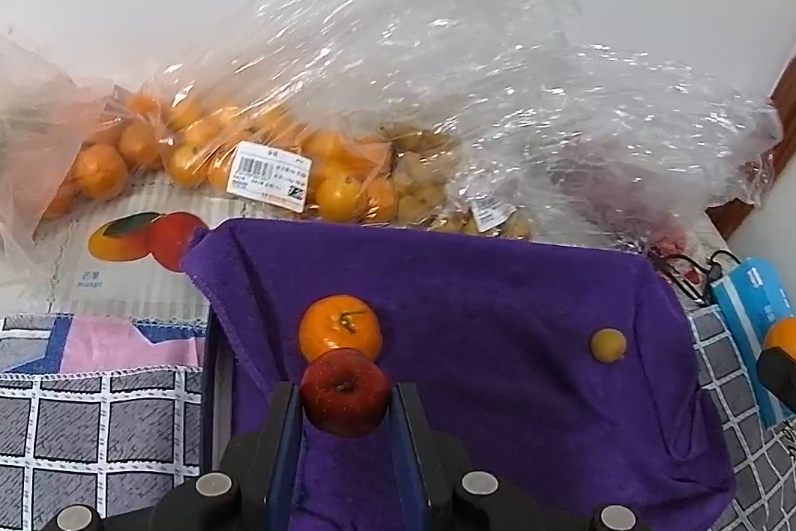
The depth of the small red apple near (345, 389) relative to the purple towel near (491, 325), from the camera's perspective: closer.
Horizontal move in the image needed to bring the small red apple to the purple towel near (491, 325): right.
